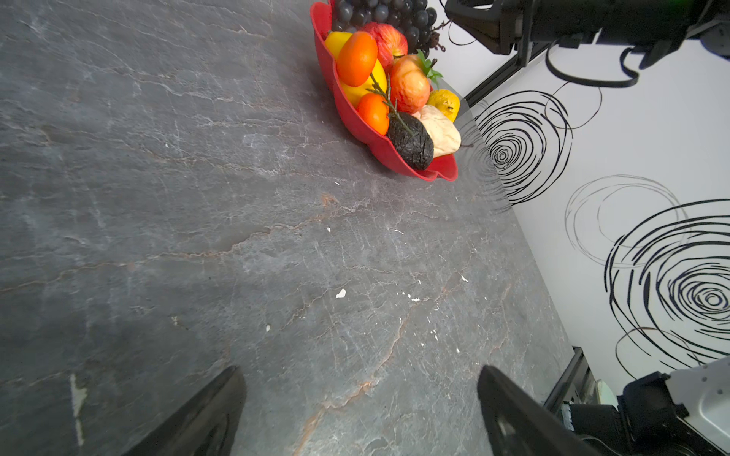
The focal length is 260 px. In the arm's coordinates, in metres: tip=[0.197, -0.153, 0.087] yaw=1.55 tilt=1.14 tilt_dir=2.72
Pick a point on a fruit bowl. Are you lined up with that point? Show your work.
Fruit bowl: at (361, 129)
Spot straight below the gripper: (266, 384)
Error right in the picture ≈ 0.044 m
Error up in the picture ≈ 0.208 m
Picture right, in the arm's axes = (cos(yaw), sin(yaw)) = (cos(1.55), sin(1.55)) = (0.021, 1.000)
Picture up, in the arm's axes = (-sin(yaw), cos(yaw)) = (-1.000, 0.021)
Move = error right × picture right + error up × picture up = 0.044 × (0.021, 1.000) + 0.208 × (-1.000, 0.021) = (-0.207, 0.048) m
Goal = tip + move = (0.197, -0.153) + (-0.207, 0.048) = (-0.010, -0.105) m
Length of the move = √((-0.207)² + 0.048²) = 0.212 m
Lined up (within 0.02 m)? 0.212 ≥ 0.02, so no
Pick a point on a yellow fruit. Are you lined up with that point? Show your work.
Yellow fruit: at (442, 98)
Spot straight below the gripper: (266, 384)
Error right in the picture ≈ 0.161 m
Error up in the picture ≈ 0.325 m
Picture right, in the arm's axes = (cos(yaw), sin(yaw)) = (cos(1.55), sin(1.55)) = (0.021, 1.000)
Picture up, in the arm's axes = (-sin(yaw), cos(yaw)) = (-1.000, 0.021)
Move = error right × picture right + error up × picture up = 0.161 × (0.021, 1.000) + 0.325 × (-1.000, 0.021) = (-0.322, 0.168) m
Goal = tip + move = (0.197, -0.153) + (-0.322, 0.168) = (-0.125, 0.015) m
Length of the move = √((-0.322)² + 0.168²) = 0.363 m
Lined up (within 0.02 m)? 0.363 ≥ 0.02, so no
